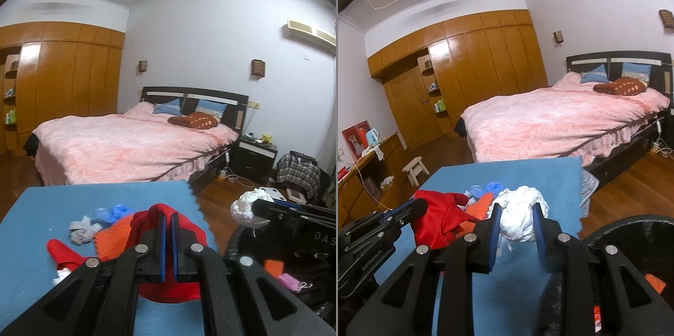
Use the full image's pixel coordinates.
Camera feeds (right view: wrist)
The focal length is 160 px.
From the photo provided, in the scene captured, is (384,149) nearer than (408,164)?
Yes

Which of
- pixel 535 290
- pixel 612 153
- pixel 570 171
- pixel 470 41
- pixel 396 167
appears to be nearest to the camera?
pixel 535 290

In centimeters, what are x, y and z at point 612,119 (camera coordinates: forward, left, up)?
(76.3, -62.7, 29.6)

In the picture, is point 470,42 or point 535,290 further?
point 470,42

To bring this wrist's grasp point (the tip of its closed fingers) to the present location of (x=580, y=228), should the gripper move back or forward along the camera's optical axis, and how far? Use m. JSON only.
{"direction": "forward", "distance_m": 0.154}

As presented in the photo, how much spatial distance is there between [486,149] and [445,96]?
2.642 m

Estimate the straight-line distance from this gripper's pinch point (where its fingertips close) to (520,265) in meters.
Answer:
0.178

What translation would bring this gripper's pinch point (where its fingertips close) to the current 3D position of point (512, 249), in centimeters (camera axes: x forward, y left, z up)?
(14.8, 0.0, -11.7)

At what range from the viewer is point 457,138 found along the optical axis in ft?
9.902

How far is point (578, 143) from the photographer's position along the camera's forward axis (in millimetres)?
722

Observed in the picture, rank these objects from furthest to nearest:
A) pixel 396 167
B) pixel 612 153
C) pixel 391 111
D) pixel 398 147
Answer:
pixel 391 111, pixel 398 147, pixel 396 167, pixel 612 153

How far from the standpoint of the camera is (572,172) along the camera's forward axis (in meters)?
0.417

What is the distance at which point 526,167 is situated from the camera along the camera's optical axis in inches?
19.96

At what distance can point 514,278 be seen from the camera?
0.223 m

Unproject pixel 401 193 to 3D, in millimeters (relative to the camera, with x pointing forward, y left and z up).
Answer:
(1536, 1228, -283)

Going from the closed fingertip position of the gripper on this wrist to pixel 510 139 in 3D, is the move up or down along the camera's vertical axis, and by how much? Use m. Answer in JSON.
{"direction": "up", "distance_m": 0.169}

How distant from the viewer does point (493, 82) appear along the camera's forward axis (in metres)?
2.888

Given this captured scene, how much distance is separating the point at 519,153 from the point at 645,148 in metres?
1.226

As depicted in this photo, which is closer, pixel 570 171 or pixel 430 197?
pixel 430 197

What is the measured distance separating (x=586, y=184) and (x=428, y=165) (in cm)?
231.2

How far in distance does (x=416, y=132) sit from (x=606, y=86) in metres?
3.746

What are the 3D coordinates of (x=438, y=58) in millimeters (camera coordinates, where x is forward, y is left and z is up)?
(2303, 1340, 2078)

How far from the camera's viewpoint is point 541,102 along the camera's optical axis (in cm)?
126.1

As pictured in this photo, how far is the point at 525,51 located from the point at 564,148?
10.434 ft

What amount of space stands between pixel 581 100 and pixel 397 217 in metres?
1.274

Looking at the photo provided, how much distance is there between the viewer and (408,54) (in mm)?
2061

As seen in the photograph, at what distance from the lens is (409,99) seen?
290.2 cm
